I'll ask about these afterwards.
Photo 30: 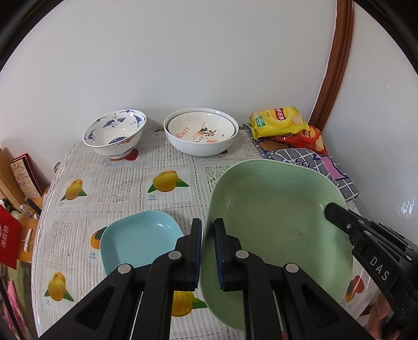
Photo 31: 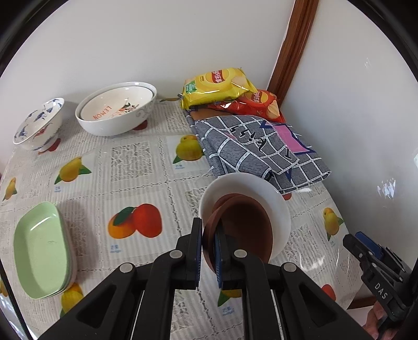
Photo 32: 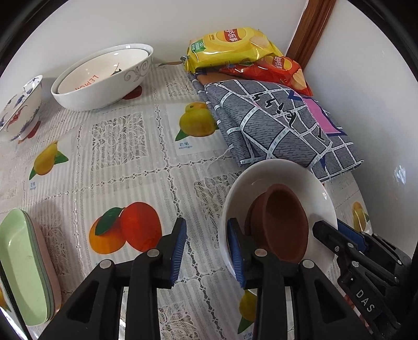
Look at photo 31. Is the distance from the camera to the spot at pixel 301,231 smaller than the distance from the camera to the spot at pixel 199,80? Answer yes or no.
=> yes
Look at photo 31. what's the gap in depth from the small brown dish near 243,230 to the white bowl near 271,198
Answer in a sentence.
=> Taking the small brown dish near 243,230 as the reference, the white bowl near 271,198 is farther away by 0.075 metres.
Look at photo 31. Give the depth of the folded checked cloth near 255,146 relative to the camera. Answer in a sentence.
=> The z-distance from the camera to the folded checked cloth near 255,146 is 0.301 metres.
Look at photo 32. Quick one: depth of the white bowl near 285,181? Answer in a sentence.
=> The camera's distance to the white bowl near 285,181 comes out to 0.140 metres.
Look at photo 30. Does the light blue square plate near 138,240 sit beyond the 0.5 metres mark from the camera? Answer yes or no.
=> no
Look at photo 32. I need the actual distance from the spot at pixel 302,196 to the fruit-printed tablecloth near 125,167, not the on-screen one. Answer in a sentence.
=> Taking depth into account, the spot at pixel 302,196 and the fruit-printed tablecloth near 125,167 are 0.196 metres apart.
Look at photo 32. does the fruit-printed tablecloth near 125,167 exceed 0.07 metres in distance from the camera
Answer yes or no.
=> yes
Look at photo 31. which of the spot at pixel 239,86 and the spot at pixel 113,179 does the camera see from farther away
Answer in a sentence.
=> Between the spot at pixel 239,86 and the spot at pixel 113,179, the object deeper in the scene is the spot at pixel 239,86.
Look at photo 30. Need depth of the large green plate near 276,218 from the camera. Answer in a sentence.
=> The camera is separated from the large green plate near 276,218 by 0.140 metres.
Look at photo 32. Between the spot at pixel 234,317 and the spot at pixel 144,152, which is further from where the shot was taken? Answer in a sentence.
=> Between the spot at pixel 144,152 and the spot at pixel 234,317, the greater distance from the camera belongs to the spot at pixel 144,152.
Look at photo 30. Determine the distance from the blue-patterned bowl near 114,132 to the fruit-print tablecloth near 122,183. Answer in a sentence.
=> The segment joining the blue-patterned bowl near 114,132 and the fruit-print tablecloth near 122,183 has a length of 0.191 metres.
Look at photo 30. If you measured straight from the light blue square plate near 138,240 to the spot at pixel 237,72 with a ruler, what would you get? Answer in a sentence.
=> The actual distance between the light blue square plate near 138,240 and the spot at pixel 237,72 is close to 0.515 metres.
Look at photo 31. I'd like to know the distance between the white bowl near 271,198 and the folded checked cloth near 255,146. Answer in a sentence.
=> In the real scene, the white bowl near 271,198 and the folded checked cloth near 255,146 are separated by 0.128 metres, point to point.
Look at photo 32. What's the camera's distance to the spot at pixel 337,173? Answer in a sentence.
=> The camera's distance to the spot at pixel 337,173 comes out to 0.199 metres.
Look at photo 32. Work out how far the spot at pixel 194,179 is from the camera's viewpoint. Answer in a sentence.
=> The range from the camera to the spot at pixel 194,179 is 0.179 metres.
